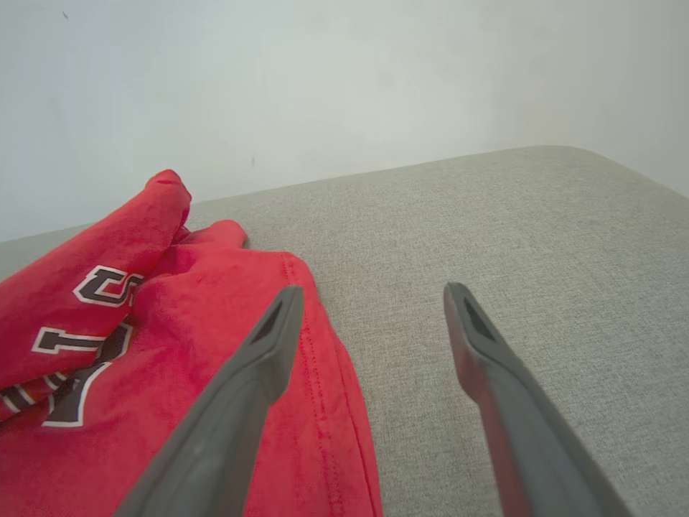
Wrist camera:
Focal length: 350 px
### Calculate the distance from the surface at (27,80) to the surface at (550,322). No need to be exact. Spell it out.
seventy-six centimetres

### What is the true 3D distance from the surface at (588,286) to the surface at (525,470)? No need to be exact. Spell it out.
twenty centimetres

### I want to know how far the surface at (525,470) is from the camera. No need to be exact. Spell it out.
five centimetres

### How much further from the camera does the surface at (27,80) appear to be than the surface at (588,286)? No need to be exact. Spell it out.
thirty-six centimetres

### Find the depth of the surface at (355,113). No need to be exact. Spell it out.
fifty-eight centimetres

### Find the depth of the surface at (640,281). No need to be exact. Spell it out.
twenty centimetres

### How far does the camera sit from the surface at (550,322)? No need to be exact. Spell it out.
nineteen centimetres

